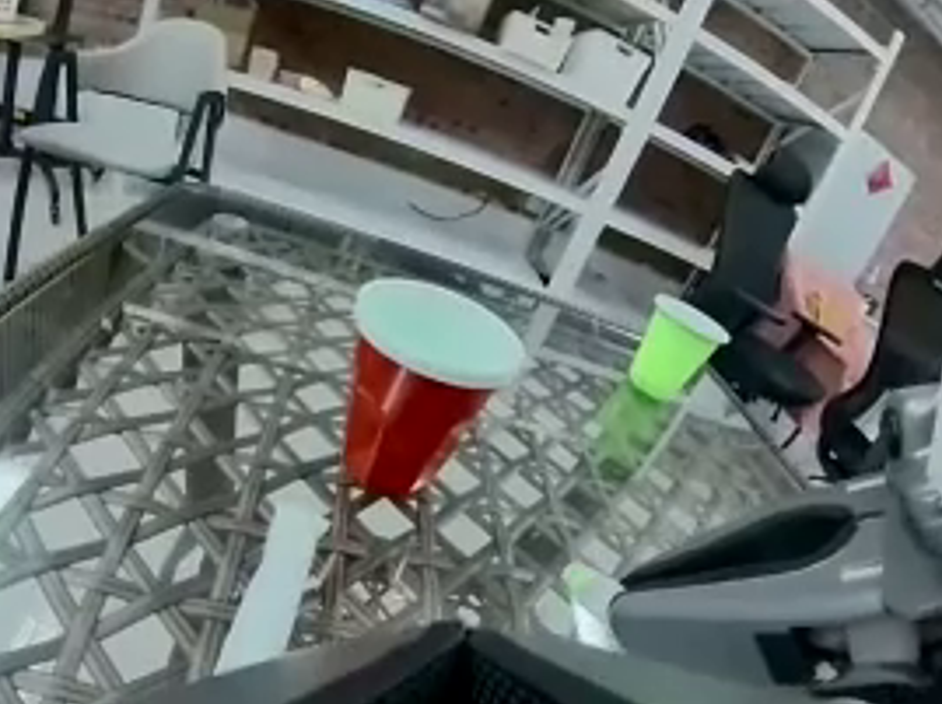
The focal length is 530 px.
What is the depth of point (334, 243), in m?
0.51
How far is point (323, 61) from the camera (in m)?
2.34
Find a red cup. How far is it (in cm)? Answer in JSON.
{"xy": [418, 394], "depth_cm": 20.6}
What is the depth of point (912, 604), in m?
0.10
